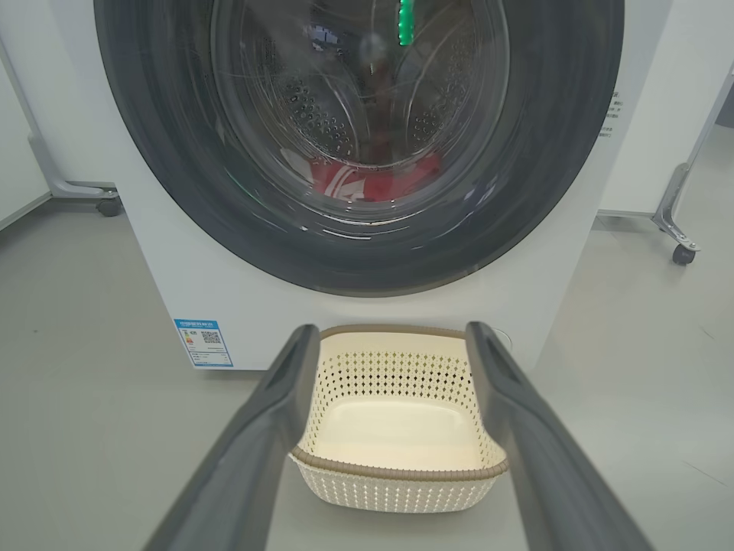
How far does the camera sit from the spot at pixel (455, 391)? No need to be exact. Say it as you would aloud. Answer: fifty-two centimetres
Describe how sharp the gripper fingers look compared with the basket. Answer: The gripper fingers look blurrier than the basket, which is fairly sharp.
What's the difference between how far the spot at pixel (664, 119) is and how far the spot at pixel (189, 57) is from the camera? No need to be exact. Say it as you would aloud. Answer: fifty centimetres
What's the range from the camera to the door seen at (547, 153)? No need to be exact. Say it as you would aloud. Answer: thirty-five centimetres
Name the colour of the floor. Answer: Grey
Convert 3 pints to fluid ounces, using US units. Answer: Three US pints equal 48 US fluid ounces.
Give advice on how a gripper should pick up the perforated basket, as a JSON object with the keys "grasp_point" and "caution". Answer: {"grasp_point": "the rim, with one finger inside and one outside the wall", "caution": "grip gently and keep it level so the basket doesn't bend or tip"}
